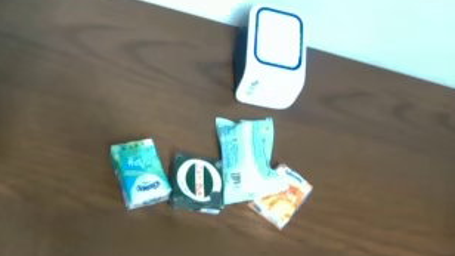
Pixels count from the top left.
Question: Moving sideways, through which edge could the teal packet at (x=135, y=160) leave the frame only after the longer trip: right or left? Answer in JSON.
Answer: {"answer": "right"}

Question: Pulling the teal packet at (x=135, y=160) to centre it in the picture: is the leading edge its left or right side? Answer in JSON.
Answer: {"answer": "right"}

